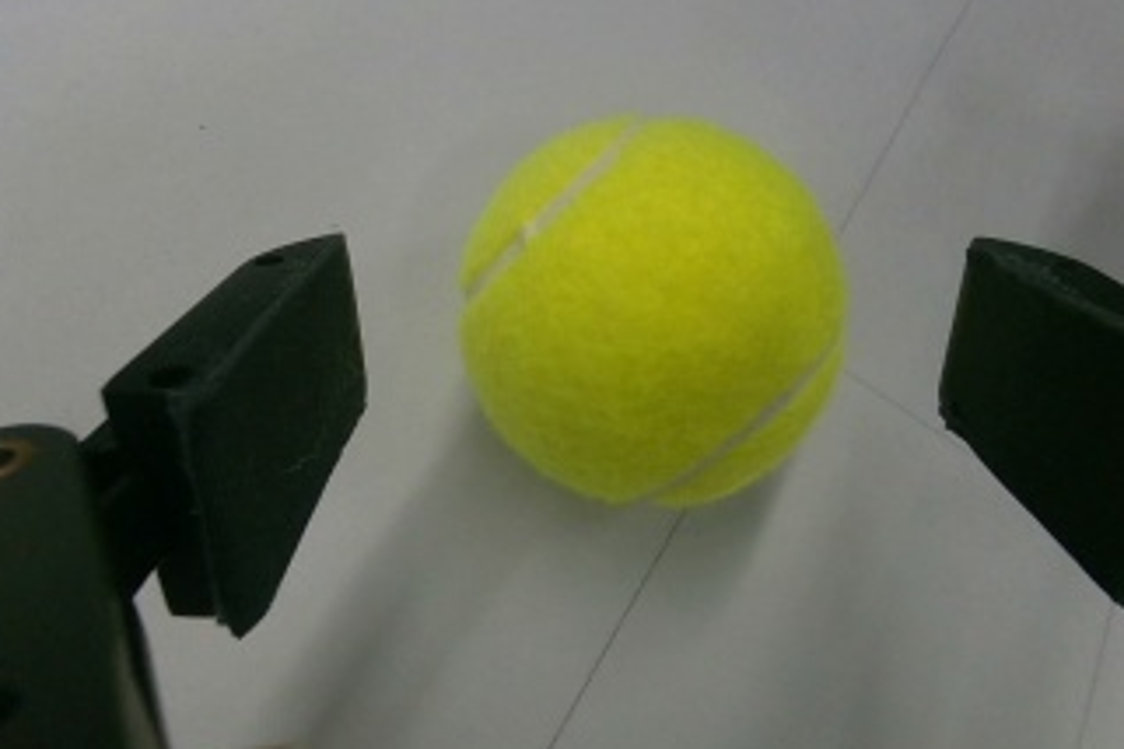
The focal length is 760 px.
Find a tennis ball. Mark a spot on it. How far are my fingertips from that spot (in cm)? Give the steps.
Where the fingertips would meet: at (639, 313), depth: about 10.8 cm
Tennis ball: at (653, 306), depth: about 10.4 cm
Ahead = object depth - fingertip depth = 10.4 - 10.8 = -0.4 cm
Right of the fingertips: about 0.2 cm
Down from the fingertips: about -0.1 cm
Straight-line distance = sqrt(ahead^2 + right^2 + down^2) = sqrt((-0.4)^2 + 0.2^2 + (-0.1)^2) = 0.5 cm
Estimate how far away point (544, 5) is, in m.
0.206
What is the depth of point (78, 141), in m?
0.161
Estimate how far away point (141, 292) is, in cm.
15.0
